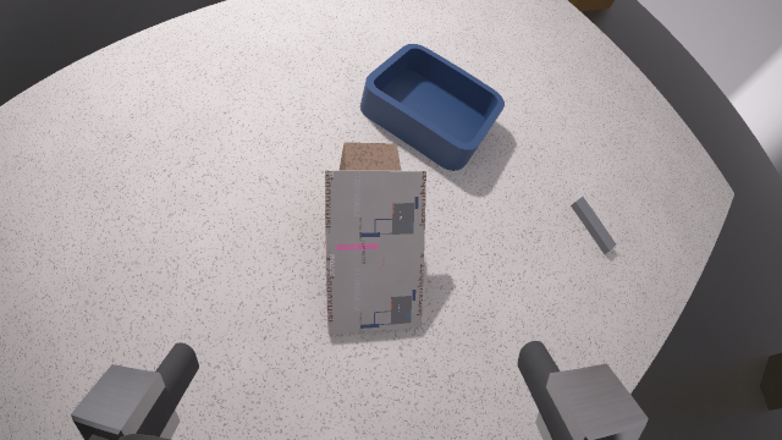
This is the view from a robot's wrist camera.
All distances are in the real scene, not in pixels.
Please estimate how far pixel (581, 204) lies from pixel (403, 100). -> About 22.2 cm.
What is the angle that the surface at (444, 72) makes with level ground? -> About 89°.
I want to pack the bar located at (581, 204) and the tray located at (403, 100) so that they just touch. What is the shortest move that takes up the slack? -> About 12.1 cm.
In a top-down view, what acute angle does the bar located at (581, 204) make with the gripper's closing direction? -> About 59°.
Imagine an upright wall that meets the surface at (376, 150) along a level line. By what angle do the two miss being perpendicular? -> About 0°.
